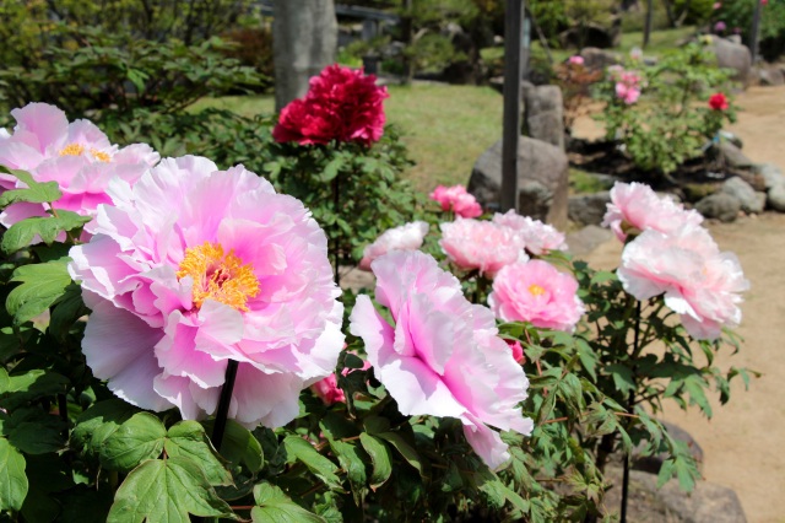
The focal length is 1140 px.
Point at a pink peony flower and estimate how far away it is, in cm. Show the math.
Pixel: (209, 294)
Opposite edges: (98, 208), (321, 377)
Size in pixels = sqrt((321 - 98)**2 + (377 - 208)**2) = 280 px
Physical size ~ 21.0 cm
Depth = focal length * physical size / size in pixels = 1140 * 21.0 / 280 = 85.5 cm
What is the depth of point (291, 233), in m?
0.874
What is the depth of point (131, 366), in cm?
85.4
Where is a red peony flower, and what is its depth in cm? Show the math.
Pixel: (335, 109)
Opposite edges: (272, 130), (386, 93)
Size in pixels = sqrt((386 - 272)**2 + (130 - 93)**2) = 120 px
Physical size ~ 15.8 cm
Depth = focal length * physical size / size in pixels = 1140 * 15.8 / 120 = 150.1 cm
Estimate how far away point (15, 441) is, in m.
0.870
